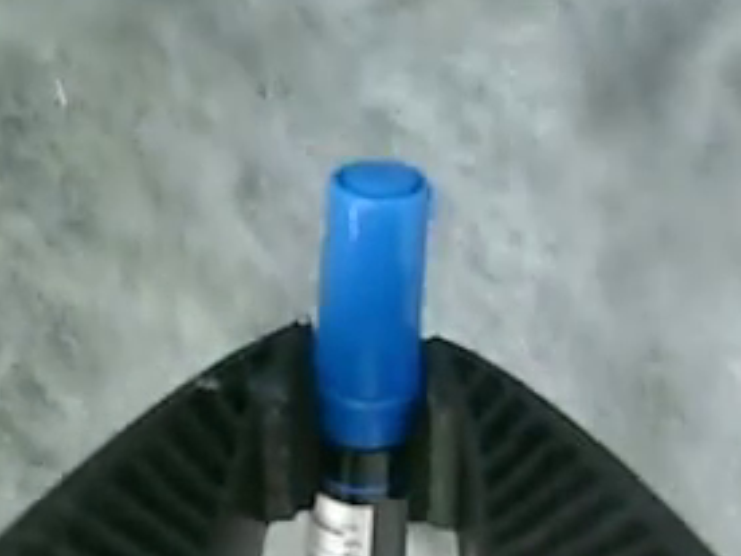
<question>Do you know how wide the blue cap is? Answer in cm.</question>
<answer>1.1 cm</answer>
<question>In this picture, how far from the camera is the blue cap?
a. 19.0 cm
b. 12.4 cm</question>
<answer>b. 12.4 cm</answer>
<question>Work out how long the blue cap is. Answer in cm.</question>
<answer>3.0 cm</answer>
